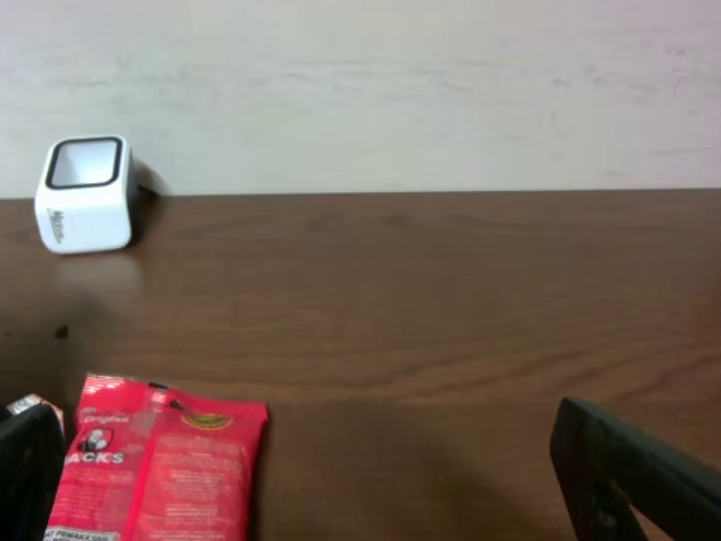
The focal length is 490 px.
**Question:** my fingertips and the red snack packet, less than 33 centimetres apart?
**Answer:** yes

